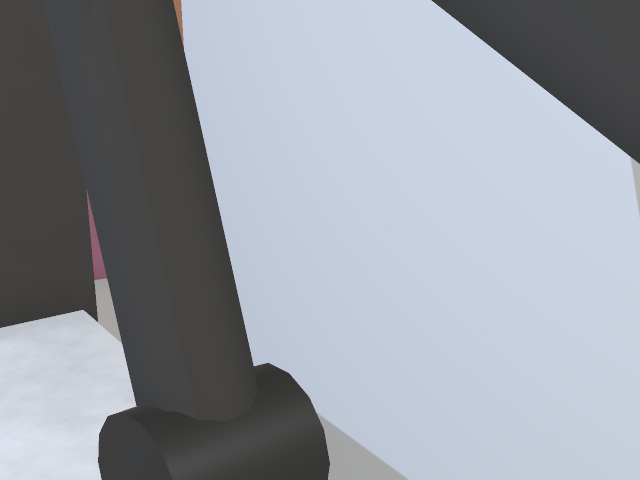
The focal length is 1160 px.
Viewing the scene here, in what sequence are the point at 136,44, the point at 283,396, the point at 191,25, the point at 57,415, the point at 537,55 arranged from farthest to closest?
the point at 191,25
the point at 57,415
the point at 283,396
the point at 136,44
the point at 537,55

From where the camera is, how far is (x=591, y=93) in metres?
0.240

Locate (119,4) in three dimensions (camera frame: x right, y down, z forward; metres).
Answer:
(-0.077, -0.090, 0.443)

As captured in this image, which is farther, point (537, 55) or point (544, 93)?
point (544, 93)

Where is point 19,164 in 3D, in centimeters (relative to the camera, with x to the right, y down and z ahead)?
(-23.3, -5.9, 90.0)

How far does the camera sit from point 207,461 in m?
0.444

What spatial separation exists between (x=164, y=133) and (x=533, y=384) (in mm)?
295

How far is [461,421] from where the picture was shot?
716 millimetres

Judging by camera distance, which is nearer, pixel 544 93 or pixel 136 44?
pixel 136 44

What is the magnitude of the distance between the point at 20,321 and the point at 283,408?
515 mm

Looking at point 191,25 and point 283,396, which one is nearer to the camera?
point 283,396

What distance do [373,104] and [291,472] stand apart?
32.8 cm

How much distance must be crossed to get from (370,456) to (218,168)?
0.907 feet

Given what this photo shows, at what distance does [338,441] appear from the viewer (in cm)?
85.9

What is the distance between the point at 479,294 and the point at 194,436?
27.3cm

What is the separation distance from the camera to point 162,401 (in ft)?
1.496

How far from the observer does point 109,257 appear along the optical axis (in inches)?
18.09

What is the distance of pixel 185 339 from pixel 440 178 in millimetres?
278

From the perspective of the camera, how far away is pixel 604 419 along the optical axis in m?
0.603

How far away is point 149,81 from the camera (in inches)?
17.58

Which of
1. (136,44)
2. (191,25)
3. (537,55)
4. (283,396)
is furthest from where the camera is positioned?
(191,25)

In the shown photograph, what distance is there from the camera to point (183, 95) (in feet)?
1.503

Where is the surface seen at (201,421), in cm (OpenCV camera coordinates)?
(-4.6, 7.1, 45.4)
